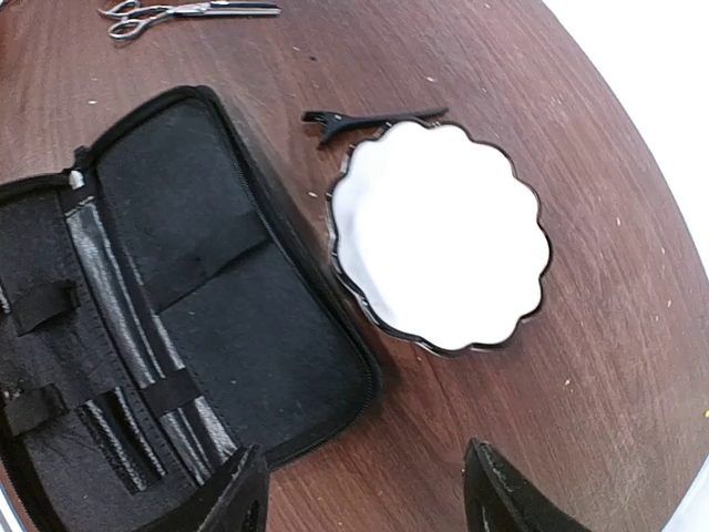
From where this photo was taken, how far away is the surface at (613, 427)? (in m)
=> 0.247
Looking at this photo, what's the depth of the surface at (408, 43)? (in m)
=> 0.292
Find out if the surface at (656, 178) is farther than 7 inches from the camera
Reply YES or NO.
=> YES
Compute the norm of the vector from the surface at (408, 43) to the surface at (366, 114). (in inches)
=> 3.9
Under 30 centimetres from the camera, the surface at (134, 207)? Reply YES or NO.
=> YES
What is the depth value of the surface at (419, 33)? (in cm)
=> 30.0
